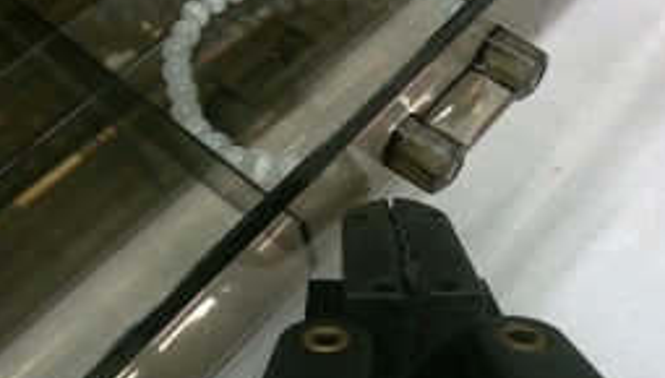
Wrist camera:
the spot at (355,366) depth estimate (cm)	6.4
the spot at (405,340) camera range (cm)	7.3
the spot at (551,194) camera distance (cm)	14.3
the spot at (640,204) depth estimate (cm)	13.9
